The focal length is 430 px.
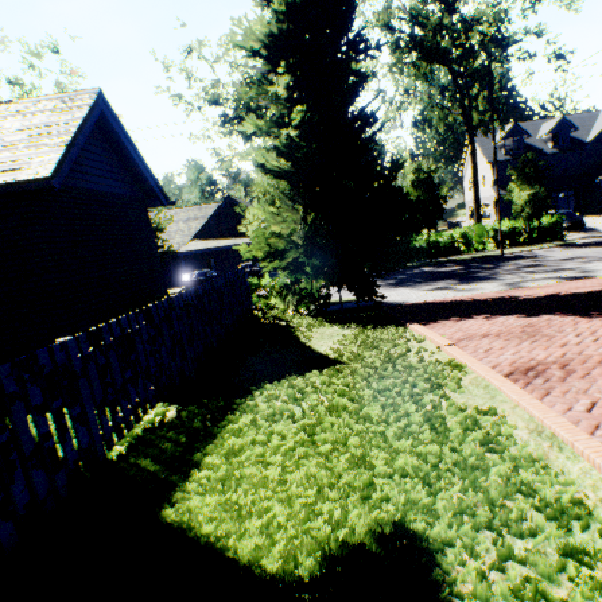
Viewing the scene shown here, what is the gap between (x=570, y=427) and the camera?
11.8 feet

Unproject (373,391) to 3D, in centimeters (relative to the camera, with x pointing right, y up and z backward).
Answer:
(97, -118, -546)

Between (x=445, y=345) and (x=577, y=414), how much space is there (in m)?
3.29

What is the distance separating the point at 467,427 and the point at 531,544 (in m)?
1.52

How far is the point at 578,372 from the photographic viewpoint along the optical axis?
4.96 m

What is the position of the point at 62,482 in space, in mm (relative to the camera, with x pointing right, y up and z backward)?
(-1974, -1543, -3812)

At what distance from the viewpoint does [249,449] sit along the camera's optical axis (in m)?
4.25

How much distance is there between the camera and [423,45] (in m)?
31.9

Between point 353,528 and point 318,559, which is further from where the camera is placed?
point 353,528

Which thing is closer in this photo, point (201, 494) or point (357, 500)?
point (357, 500)

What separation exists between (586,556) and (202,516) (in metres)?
2.53

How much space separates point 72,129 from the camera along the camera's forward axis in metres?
9.60

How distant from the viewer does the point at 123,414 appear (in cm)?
493

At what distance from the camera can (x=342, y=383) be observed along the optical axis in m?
6.13

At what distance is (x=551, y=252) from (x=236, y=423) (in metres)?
26.8

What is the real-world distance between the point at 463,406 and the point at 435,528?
2.25 meters

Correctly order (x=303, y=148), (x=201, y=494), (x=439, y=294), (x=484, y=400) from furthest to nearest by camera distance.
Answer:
(x=439, y=294), (x=303, y=148), (x=484, y=400), (x=201, y=494)

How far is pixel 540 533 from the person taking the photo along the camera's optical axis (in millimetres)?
2542

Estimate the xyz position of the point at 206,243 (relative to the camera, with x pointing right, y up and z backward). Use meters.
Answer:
(-8.42, 5.22, -41.34)

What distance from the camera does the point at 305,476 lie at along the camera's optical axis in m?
3.43

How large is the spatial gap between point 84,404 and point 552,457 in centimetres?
422

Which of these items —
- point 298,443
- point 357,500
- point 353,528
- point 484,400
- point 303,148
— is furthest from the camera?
point 303,148

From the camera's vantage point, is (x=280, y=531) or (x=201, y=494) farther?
(x=201, y=494)
